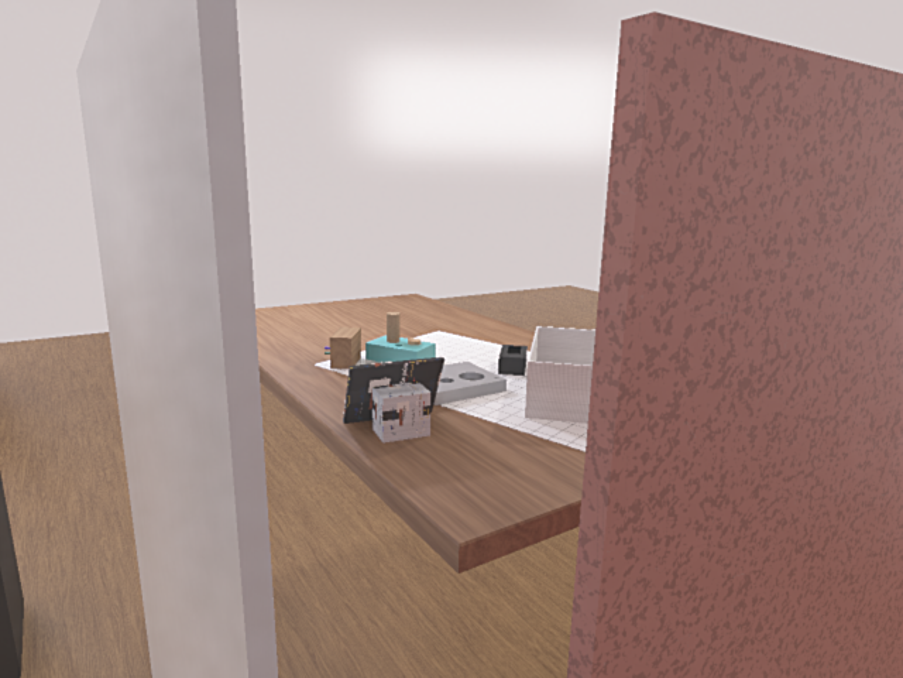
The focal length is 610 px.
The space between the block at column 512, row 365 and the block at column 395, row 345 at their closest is 110mm.
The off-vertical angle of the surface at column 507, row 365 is 2 deg.
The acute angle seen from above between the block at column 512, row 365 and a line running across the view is 81 deg.
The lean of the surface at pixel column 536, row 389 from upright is 0 deg.
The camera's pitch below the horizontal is 15 deg.
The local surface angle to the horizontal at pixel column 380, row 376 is 64 deg.
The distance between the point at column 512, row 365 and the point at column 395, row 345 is 199mm.
